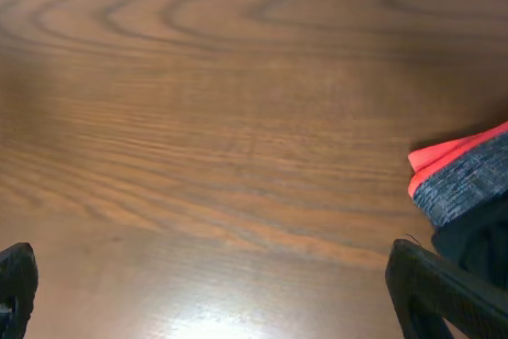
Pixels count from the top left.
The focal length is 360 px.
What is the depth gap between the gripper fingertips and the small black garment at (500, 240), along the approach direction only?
Around 12.7 centimeters forward.
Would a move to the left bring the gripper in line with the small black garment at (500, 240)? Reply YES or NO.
NO
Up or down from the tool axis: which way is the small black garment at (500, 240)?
Shift down.
